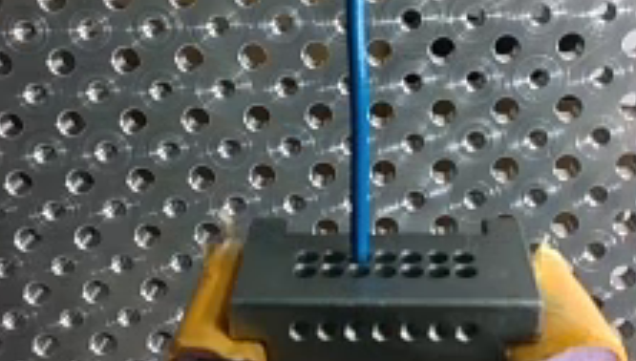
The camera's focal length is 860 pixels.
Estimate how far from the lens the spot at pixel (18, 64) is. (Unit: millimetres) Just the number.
278

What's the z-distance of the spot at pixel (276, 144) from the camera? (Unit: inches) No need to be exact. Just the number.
11

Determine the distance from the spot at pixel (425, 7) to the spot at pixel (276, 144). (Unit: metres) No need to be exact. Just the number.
0.07

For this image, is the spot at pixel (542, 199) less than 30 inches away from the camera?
Yes.

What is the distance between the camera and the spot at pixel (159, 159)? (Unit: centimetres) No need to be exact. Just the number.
29

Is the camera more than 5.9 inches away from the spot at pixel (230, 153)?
Yes.

